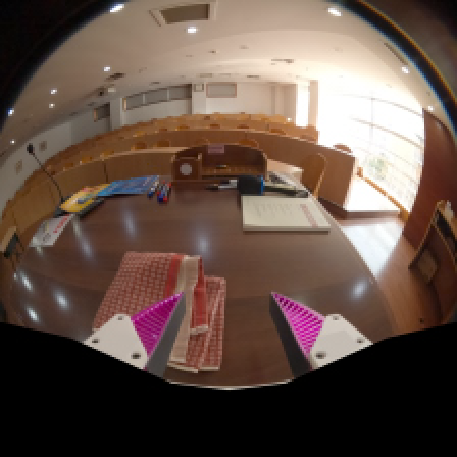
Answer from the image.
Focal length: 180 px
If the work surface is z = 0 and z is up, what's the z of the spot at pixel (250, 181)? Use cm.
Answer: 5.2cm
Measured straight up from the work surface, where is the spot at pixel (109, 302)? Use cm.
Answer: 3.6cm
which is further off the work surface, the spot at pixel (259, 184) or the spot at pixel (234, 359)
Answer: the spot at pixel (259, 184)
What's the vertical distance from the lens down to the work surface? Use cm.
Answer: 28.1cm
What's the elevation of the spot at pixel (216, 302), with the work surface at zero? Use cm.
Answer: 1.8cm
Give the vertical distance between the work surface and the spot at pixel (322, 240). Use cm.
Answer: 0.0cm
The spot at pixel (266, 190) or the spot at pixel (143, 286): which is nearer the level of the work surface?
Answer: the spot at pixel (266, 190)
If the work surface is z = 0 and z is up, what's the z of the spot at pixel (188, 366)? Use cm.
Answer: 1.6cm
